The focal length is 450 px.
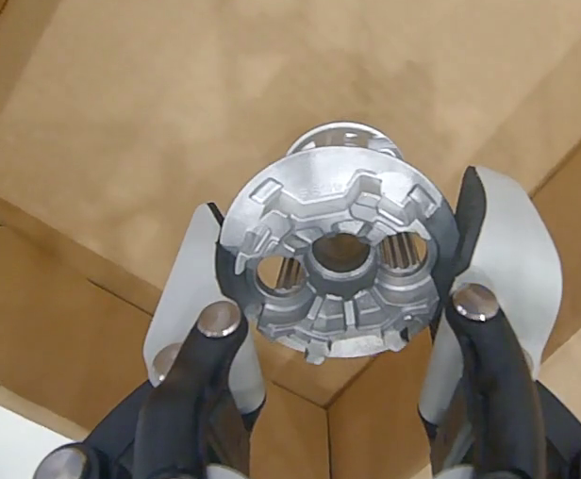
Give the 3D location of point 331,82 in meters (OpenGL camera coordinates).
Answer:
(0.014, 0.058, -0.167)

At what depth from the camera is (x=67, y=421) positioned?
15.6cm

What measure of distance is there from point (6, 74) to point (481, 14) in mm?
176

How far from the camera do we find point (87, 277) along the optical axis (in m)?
0.21

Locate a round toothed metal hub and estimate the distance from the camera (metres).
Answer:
(334,269), 0.118 metres

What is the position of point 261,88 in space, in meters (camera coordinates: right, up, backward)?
(-0.012, 0.056, -0.171)

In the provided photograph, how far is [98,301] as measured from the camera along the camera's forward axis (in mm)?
201

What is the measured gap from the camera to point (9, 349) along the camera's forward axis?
0.530 feet

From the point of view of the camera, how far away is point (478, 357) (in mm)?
77

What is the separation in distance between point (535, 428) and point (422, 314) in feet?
0.16

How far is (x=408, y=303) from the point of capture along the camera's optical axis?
0.12m

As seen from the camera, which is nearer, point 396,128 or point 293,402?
point 396,128

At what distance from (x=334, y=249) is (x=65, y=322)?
11.4 centimetres

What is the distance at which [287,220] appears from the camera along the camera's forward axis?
0.11 metres

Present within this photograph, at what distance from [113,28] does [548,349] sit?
18.8 cm

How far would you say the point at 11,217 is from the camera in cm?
20.4

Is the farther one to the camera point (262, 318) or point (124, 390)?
point (124, 390)

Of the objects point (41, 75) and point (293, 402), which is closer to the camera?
point (41, 75)
